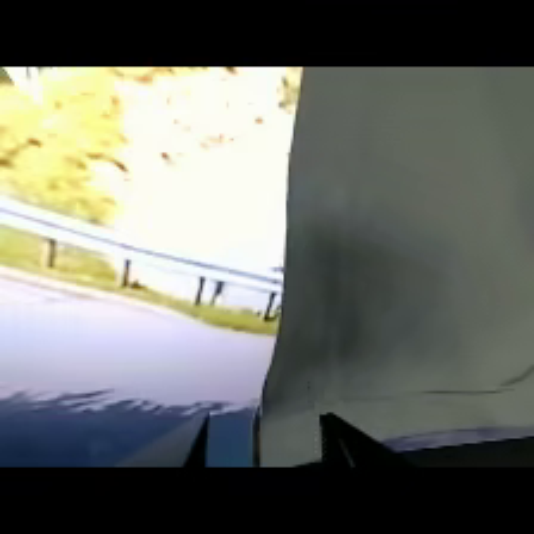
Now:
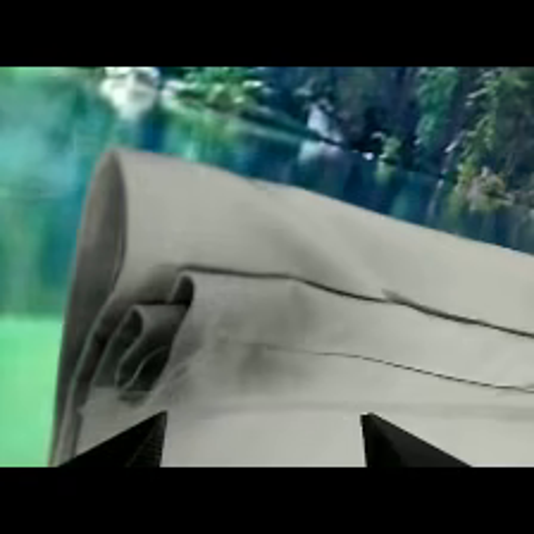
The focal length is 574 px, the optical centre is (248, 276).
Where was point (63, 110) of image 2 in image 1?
out of view
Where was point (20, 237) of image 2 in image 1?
out of view
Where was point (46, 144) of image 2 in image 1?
out of view
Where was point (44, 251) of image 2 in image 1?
out of view
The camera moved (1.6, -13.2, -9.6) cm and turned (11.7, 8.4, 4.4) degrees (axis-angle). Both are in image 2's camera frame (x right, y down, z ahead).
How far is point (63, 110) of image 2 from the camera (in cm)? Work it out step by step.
Match in image 1: out of view, so can't triangulate
Depth by eye ~ 18.3 cm
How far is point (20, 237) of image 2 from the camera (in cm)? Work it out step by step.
Match in image 1: out of view, so can't triangulate
Depth by eye ~ 19.1 cm
